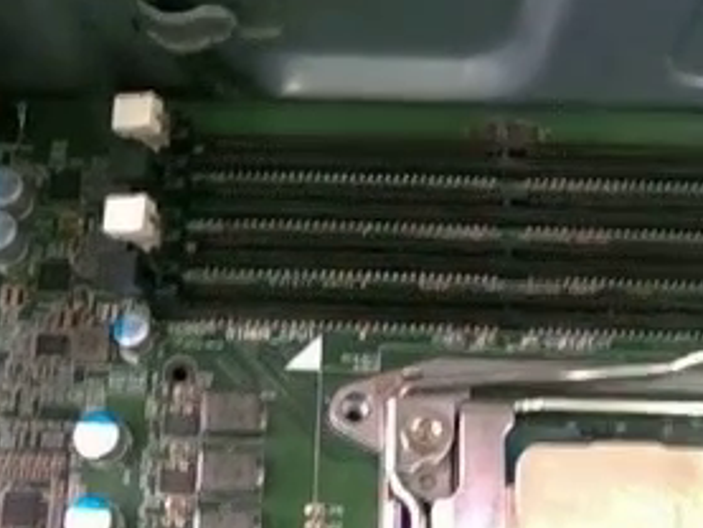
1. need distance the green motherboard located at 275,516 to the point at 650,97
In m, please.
0.109 metres.
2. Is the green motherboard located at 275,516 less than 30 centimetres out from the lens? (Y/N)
Y.
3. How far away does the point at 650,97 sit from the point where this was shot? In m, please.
0.202 metres.
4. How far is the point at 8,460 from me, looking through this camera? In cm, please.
17.6 centimetres.
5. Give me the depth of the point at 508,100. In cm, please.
20.4 centimetres.
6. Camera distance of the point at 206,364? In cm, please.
18.3 centimetres.
